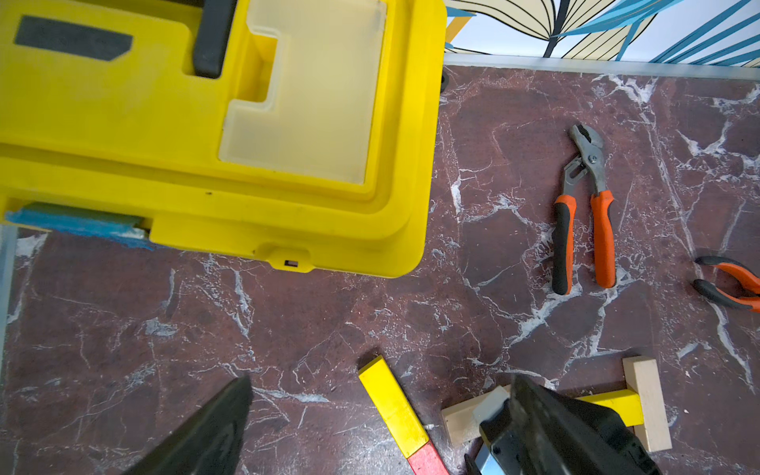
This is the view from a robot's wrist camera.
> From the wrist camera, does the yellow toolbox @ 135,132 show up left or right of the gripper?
left
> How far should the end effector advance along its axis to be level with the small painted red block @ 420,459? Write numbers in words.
eight centimetres
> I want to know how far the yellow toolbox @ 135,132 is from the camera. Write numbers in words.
twelve centimetres
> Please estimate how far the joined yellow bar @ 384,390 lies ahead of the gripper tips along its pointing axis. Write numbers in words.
twelve centimetres
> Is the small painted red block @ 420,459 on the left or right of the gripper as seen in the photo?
right
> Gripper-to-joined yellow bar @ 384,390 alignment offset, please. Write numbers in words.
zero centimetres right / seventeen centimetres down
